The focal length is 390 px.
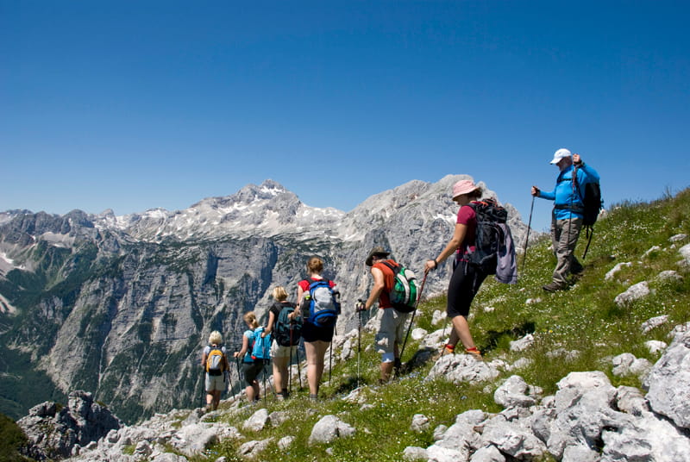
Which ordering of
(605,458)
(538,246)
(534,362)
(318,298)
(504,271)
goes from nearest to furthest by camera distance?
(605,458) < (534,362) < (504,271) < (318,298) < (538,246)

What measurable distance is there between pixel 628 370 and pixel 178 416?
2098 cm

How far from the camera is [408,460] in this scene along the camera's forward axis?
5.30 m

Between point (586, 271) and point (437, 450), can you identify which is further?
point (586, 271)

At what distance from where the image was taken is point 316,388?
10.4 metres

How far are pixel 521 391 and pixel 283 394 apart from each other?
802cm

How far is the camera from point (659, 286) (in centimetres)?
834

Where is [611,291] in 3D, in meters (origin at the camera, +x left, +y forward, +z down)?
(-6.48, 9.52, 1.48)

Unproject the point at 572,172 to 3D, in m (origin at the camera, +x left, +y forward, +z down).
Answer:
(-6.74, 11.60, -1.73)

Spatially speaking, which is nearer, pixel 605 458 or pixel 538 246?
pixel 605 458

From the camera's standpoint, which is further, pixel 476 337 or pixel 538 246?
pixel 538 246

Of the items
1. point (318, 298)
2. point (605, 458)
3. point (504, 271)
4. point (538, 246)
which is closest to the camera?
point (605, 458)

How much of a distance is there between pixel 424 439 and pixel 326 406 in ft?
10.4

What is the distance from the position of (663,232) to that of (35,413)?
52.1 metres

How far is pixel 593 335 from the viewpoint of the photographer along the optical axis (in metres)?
7.62

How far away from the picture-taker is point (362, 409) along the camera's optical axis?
7539 mm

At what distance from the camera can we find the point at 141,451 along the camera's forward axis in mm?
9156

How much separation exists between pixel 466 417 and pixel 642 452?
249 centimetres

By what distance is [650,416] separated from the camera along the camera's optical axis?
376 cm

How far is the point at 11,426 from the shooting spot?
3419 centimetres

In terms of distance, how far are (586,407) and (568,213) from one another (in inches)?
342

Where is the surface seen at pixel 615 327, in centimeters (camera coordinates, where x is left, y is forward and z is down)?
(-526, 761, 189)

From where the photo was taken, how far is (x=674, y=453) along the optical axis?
3430 mm
